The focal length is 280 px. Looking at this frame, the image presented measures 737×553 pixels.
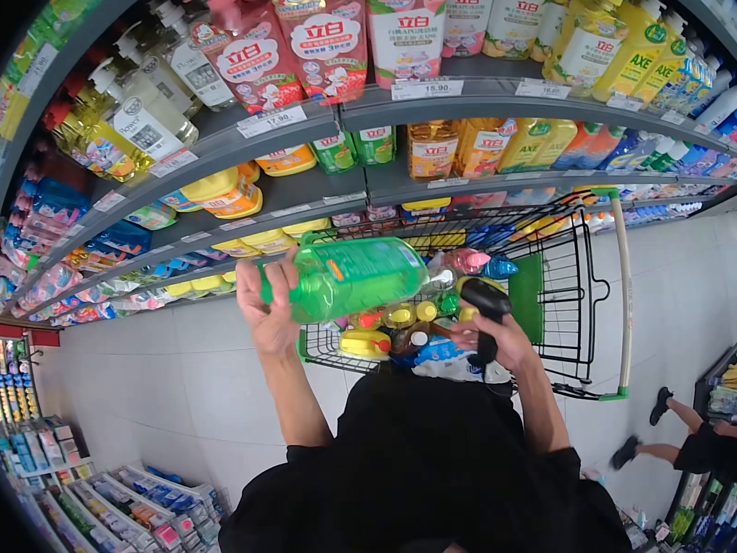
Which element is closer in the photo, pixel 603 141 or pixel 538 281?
pixel 603 141

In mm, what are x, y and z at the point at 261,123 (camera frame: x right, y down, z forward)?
(-155, -212, 336)

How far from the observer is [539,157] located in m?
0.55

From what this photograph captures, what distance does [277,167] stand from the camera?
25.52 inches

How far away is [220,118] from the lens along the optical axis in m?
0.45

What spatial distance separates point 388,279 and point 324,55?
0.32 meters

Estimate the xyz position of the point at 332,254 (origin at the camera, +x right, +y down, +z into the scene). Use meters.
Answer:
(-0.043, -0.026, 0.341)

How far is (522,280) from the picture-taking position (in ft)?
2.50

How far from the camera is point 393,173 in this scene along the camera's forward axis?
715mm

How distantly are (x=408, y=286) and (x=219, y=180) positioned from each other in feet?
1.46

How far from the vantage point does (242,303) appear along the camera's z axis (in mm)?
311

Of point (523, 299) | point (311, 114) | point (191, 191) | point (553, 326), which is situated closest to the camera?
point (311, 114)

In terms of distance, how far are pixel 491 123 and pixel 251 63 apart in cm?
44.6

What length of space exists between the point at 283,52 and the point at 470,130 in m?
0.37

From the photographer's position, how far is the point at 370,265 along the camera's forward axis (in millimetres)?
359

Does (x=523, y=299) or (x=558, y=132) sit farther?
(x=523, y=299)

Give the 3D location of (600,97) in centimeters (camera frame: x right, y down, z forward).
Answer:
(39.8, -31.7, 29.4)

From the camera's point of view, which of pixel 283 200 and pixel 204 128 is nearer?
pixel 204 128

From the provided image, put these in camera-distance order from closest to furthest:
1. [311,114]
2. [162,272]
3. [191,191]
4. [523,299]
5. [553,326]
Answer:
[311,114]
[191,191]
[523,299]
[162,272]
[553,326]

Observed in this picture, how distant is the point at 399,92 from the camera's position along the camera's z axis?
1.065ft

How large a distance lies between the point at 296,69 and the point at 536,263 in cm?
75.0

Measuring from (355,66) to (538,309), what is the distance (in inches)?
29.11

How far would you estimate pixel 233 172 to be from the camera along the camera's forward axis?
538 mm
